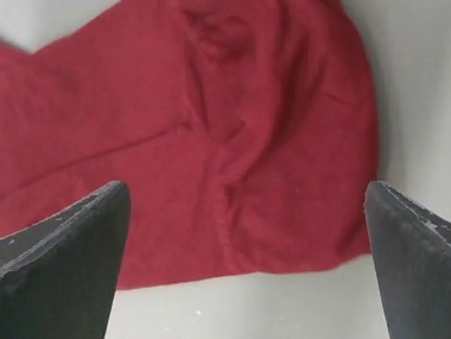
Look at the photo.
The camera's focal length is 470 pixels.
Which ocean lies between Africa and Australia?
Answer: The Indian Ocean lies between Africa and Australia.
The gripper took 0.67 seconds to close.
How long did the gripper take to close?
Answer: 0.67 seconds
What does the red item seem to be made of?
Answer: Soft fabric
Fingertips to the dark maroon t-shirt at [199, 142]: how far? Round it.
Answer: 20 centimeters
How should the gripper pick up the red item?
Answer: Pinch a raised fold or a loose edge and lift it gently.
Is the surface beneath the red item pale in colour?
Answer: Yes, the surface beneath it is pale.
